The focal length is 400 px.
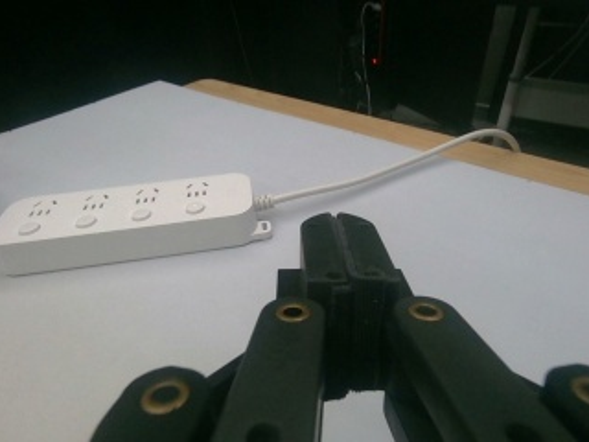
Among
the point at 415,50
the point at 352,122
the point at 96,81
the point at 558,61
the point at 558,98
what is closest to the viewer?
the point at 352,122

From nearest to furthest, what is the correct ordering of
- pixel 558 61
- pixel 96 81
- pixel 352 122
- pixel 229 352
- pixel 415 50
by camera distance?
pixel 229 352, pixel 352 122, pixel 96 81, pixel 558 61, pixel 415 50

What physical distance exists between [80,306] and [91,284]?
22 mm

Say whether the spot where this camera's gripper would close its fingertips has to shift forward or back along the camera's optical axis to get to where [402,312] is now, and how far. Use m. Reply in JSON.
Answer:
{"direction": "back", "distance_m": 0.042}

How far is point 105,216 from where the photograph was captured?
31.8cm

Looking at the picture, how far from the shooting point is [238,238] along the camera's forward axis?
0.324 metres

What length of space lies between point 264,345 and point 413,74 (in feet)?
7.605

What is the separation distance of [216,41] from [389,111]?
117.1 cm

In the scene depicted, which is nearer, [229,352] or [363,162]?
[229,352]

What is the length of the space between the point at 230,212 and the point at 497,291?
0.202 metres

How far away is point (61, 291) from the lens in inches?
11.47

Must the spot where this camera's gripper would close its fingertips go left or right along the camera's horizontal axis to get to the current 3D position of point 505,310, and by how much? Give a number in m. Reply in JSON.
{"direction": "right", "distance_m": 0.132}

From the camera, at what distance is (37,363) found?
24.1cm

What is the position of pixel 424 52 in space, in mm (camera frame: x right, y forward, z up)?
(664, 2048, 863)

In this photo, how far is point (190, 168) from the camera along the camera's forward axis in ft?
1.451

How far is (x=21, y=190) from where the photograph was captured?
0.414 metres

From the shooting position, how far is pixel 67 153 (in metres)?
0.482

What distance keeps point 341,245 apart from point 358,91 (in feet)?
7.094

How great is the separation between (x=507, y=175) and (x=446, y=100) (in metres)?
1.861

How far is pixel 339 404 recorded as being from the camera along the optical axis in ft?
0.707

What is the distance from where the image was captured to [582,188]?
389mm

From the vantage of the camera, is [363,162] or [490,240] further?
[363,162]

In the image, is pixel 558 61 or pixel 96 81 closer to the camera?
pixel 96 81

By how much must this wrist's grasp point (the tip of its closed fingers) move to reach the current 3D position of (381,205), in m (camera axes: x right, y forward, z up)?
(0.073, 0.258, 0.021)

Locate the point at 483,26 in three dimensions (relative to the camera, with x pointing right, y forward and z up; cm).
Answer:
(85.9, 181.8, 88.5)

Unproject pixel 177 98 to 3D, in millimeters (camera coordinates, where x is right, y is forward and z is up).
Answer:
(-188, 640, 197)

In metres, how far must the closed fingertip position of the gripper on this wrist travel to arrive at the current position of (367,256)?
0.028
